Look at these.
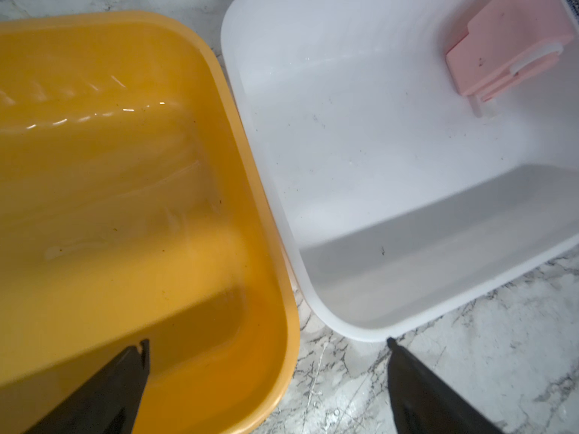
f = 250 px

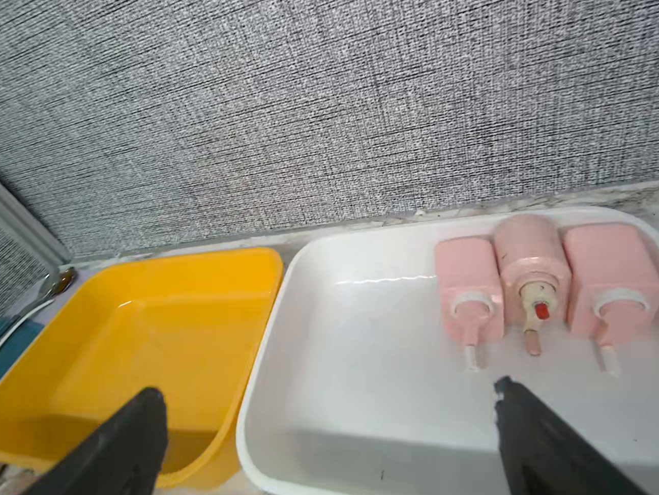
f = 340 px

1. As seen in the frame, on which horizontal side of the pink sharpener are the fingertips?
left
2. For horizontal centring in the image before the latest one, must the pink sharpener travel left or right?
left
